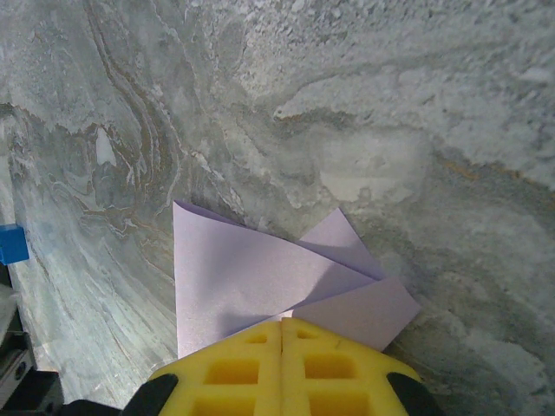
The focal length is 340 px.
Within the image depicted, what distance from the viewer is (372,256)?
0.073 meters

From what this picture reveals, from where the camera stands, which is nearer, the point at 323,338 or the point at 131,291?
the point at 323,338

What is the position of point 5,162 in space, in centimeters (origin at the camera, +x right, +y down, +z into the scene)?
(-25.6, -4.3, 31.4)

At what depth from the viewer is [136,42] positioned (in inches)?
4.77

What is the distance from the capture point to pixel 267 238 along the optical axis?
9.3cm

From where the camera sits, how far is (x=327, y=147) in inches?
2.98

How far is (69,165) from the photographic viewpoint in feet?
0.637

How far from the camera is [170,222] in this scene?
0.421 feet

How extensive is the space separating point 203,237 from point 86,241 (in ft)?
0.409

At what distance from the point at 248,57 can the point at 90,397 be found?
29.3cm

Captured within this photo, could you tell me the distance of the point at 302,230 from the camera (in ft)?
0.279

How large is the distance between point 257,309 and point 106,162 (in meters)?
0.108

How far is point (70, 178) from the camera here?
0.198 metres

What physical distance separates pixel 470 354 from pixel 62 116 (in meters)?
0.215

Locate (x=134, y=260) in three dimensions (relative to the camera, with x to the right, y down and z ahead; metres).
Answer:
(-0.067, 0.024, 0.157)

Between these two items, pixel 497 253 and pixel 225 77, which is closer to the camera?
pixel 497 253

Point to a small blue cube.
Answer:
(10, 243)

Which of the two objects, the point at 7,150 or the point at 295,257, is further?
the point at 7,150
